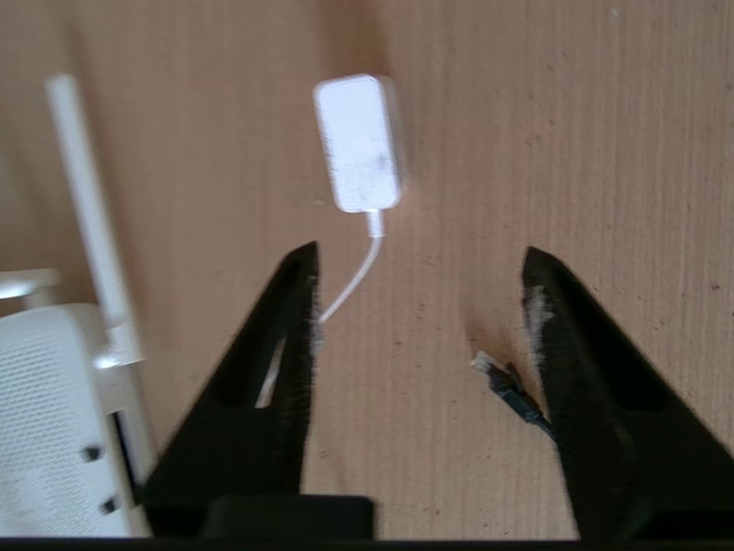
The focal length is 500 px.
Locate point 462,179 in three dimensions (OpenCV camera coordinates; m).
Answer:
(0.053, -0.053, 0.273)

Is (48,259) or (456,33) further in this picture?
(48,259)

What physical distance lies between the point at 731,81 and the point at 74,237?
1.294 ft

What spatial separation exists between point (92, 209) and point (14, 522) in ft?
0.669

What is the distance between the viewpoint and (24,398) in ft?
1.007

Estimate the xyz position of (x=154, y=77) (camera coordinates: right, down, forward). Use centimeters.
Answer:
(-13.6, -12.6, 32.3)

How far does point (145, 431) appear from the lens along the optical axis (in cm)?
32.4

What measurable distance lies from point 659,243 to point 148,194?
0.301m

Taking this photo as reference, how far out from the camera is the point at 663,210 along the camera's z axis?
245mm

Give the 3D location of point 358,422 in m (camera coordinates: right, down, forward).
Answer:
(-0.005, 0.086, 0.293)

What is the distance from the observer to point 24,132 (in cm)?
35.1

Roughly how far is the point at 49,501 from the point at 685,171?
1.341ft

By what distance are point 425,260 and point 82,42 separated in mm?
272

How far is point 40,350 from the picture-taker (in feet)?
0.991

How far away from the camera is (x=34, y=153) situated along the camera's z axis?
34.9 centimetres

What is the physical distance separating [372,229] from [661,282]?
0.153m

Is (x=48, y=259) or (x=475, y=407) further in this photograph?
(x=48, y=259)

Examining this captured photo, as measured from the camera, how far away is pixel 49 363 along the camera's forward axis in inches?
11.91

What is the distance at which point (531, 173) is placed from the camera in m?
0.264

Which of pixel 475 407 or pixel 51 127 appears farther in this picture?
pixel 51 127

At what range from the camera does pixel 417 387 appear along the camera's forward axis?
11.15 inches
